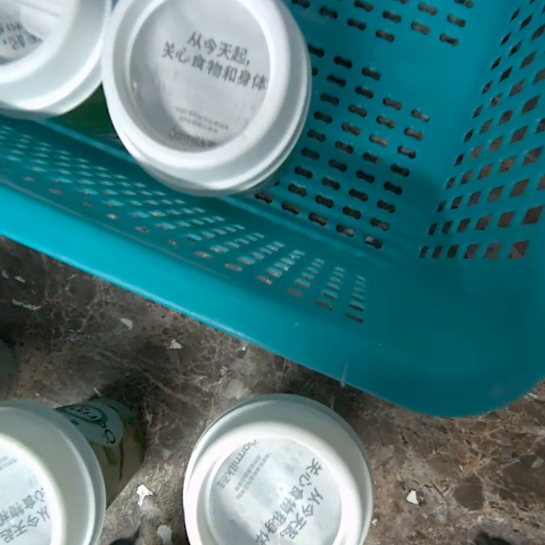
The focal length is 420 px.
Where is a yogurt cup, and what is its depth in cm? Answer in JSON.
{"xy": [278, 472], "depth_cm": 15.8}
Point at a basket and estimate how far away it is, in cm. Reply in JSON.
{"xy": [509, 59], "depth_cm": 17.7}
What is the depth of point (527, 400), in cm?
21.6
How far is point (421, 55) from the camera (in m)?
0.208
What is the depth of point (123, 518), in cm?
23.6
